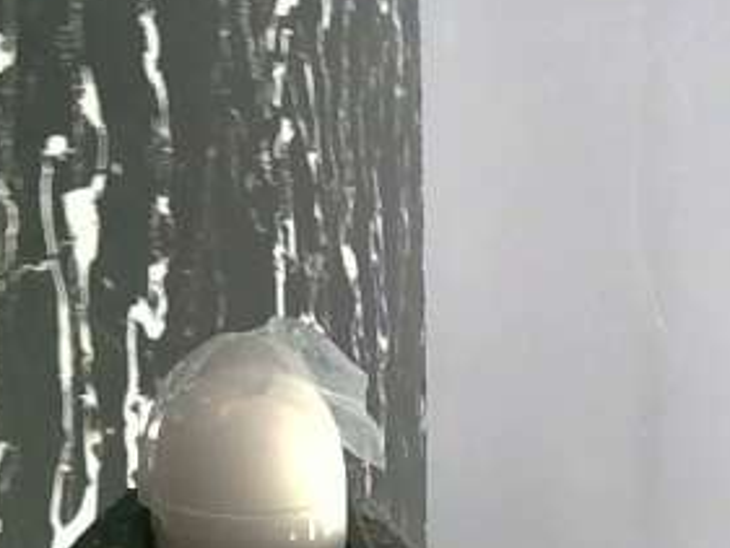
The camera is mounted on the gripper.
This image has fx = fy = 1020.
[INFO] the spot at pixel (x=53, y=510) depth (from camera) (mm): 219
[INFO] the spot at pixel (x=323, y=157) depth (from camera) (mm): 435
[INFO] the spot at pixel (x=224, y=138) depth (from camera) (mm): 325
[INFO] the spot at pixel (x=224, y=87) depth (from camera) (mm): 326
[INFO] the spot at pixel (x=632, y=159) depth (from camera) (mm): 685
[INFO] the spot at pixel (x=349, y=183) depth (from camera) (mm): 477
